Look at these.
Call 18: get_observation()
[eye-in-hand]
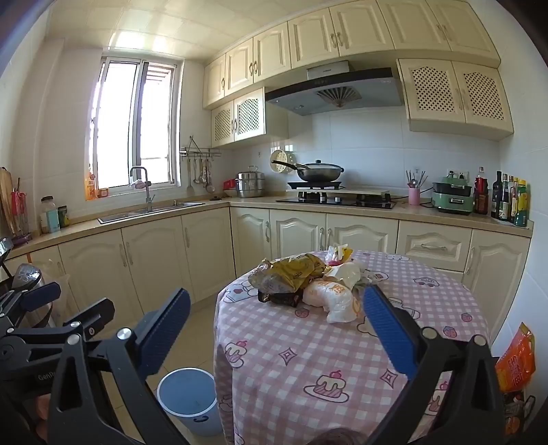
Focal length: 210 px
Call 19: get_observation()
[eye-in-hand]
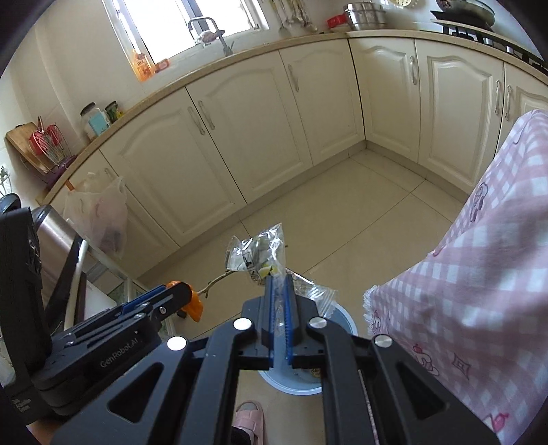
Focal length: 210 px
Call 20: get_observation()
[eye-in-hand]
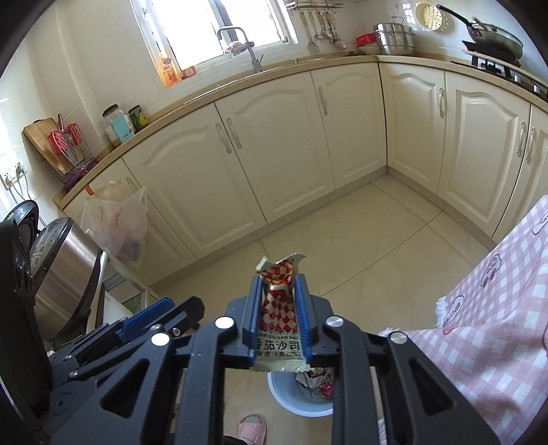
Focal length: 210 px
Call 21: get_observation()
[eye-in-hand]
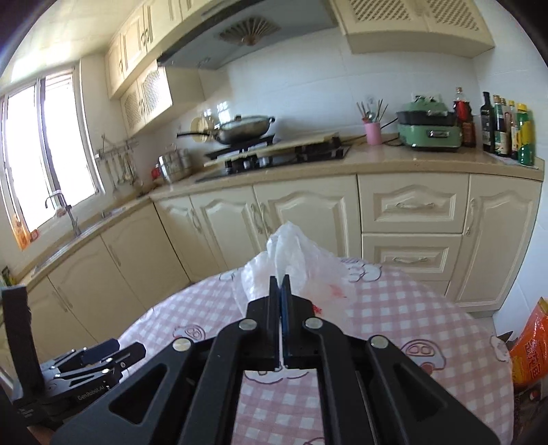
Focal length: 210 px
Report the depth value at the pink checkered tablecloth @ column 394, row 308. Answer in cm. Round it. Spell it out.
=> Twenty-two centimetres
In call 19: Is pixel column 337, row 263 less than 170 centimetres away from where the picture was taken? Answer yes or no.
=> Yes
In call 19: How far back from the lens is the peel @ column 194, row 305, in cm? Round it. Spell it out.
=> Fifteen centimetres
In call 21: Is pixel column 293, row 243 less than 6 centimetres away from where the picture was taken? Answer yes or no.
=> No
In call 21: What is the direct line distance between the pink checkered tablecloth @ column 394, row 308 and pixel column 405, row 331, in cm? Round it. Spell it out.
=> Four centimetres
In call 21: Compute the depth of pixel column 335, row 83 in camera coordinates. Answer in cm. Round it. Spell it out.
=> Ninety-two centimetres
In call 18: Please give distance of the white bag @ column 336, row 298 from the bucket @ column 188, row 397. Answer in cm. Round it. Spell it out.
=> Eighty-two centimetres
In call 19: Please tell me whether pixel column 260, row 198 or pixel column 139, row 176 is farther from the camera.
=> Pixel column 260, row 198
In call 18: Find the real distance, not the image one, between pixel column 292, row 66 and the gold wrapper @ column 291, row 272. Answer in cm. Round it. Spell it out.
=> One hundred forty-six centimetres
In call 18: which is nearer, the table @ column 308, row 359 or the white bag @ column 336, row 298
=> The table
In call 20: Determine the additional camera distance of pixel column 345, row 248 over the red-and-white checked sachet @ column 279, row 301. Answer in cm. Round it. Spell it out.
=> Eighty-four centimetres
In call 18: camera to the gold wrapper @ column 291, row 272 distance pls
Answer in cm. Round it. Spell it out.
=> Thirty-eight centimetres
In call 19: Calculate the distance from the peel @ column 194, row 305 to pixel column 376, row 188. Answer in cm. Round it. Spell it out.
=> One hundred five centimetres
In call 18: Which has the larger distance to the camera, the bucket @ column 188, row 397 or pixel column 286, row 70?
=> Pixel column 286, row 70
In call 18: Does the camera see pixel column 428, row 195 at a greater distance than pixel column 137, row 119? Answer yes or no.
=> No
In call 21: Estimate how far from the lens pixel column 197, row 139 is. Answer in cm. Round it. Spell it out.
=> One hundred forty-seven centimetres
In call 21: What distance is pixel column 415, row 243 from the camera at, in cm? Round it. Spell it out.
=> Sixty-three centimetres
